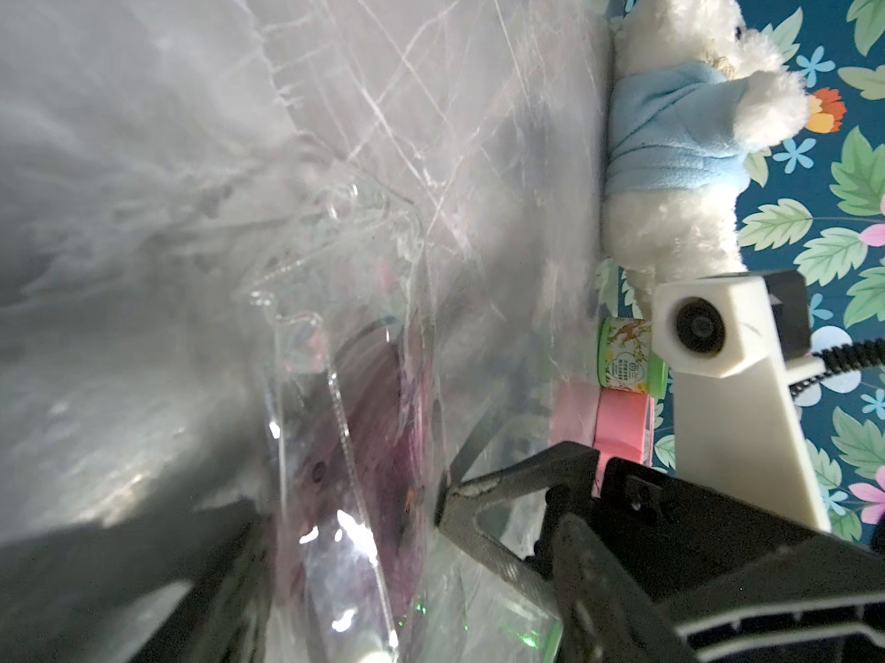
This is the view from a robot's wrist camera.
how far in front of the tool tip is the white teddy bear at (709, 100), along the approach
[meters] Round it. Answer: about 0.27 m
Compared with the jaws, is the white teddy bear at (709, 100) on the left or the right? Answer: right
